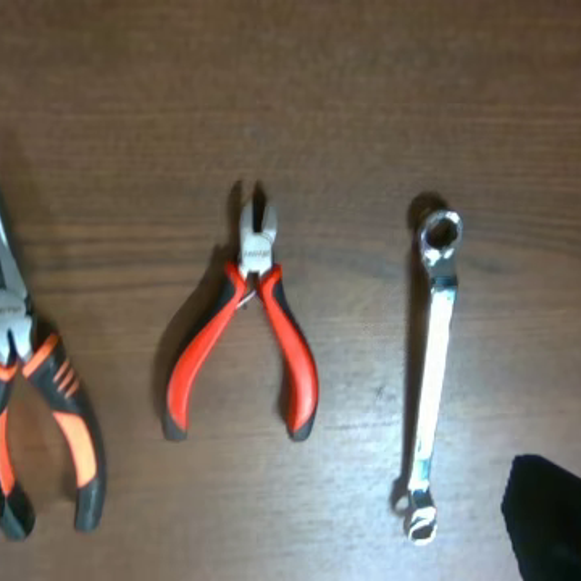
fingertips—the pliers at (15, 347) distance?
5.7 inches

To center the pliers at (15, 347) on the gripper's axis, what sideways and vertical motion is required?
left 3.7 inches, down 1.4 inches

